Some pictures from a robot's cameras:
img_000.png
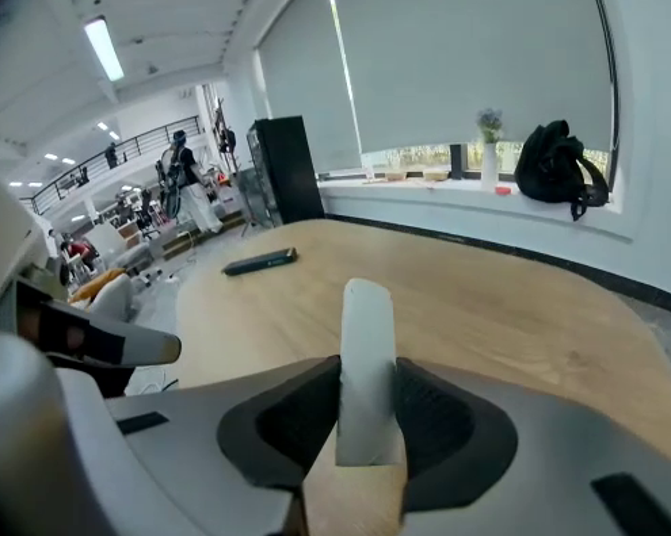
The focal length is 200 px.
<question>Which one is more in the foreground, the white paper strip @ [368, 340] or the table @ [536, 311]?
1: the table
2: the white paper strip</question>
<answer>2</answer>
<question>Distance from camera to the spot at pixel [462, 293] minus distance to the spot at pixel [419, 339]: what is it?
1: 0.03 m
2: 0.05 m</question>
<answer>1</answer>
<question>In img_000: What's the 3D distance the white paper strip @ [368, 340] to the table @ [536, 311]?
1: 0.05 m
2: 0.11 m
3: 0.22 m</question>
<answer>3</answer>
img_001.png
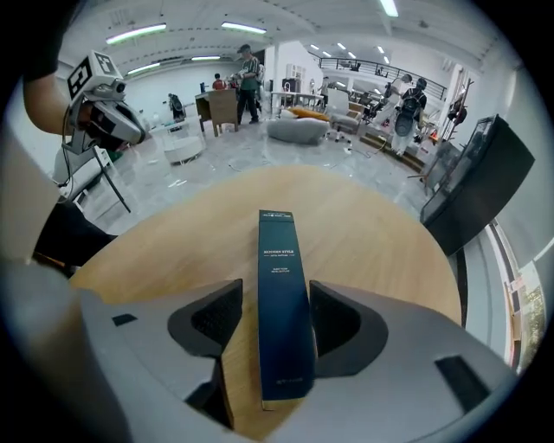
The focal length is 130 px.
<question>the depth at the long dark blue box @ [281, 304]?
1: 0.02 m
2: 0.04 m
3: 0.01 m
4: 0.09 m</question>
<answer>4</answer>
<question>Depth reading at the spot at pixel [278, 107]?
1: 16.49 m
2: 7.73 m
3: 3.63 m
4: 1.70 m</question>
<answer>3</answer>
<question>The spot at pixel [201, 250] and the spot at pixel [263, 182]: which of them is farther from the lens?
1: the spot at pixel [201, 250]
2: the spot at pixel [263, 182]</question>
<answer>2</answer>
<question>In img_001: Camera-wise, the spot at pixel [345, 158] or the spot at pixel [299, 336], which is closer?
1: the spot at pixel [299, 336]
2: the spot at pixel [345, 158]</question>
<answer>1</answer>
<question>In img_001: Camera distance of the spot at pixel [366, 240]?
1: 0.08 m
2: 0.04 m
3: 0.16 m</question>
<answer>3</answer>
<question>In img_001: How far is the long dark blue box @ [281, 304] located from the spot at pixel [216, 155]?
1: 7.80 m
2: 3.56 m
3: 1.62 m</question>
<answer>3</answer>
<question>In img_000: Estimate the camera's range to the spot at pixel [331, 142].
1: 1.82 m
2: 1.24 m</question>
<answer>1</answer>
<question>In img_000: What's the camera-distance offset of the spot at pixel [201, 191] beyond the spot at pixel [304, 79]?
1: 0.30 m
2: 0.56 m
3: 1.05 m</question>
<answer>3</answer>
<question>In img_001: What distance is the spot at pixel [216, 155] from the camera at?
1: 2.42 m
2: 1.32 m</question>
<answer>2</answer>
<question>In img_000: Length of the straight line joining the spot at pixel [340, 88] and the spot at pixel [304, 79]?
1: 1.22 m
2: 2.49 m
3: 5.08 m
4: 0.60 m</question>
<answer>4</answer>
